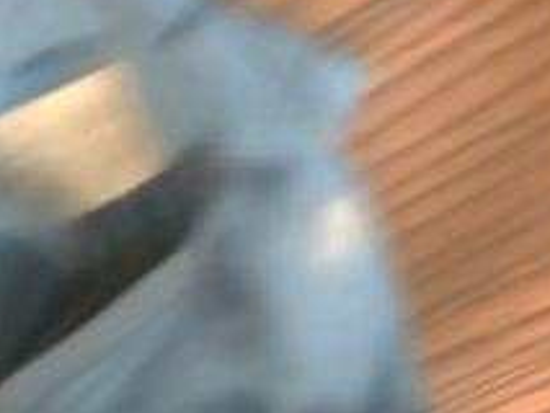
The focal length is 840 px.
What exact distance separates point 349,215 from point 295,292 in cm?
2.7

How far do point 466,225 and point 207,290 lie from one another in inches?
3.02

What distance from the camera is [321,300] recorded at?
0.239 meters

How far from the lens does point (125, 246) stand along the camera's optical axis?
0.764 feet

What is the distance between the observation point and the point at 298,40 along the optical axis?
23.4 centimetres

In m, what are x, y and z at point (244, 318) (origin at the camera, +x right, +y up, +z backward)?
(-0.008, -0.031, -0.233)

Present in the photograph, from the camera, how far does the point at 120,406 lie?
22.5cm

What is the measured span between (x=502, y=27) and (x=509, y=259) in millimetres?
68

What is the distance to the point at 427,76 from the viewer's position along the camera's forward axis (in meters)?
0.236

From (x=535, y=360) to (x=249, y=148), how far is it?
10.7 cm

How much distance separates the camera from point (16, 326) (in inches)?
9.01

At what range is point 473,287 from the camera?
0.803 feet

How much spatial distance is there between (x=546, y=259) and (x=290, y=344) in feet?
0.263

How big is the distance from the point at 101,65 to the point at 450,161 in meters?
0.100

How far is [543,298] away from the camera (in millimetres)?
246

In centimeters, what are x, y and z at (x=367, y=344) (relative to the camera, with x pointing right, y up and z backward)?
(2.7, -4.0, -24.3)

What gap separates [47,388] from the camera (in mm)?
220

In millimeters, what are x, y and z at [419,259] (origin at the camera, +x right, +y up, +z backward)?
(43, -15, -243)
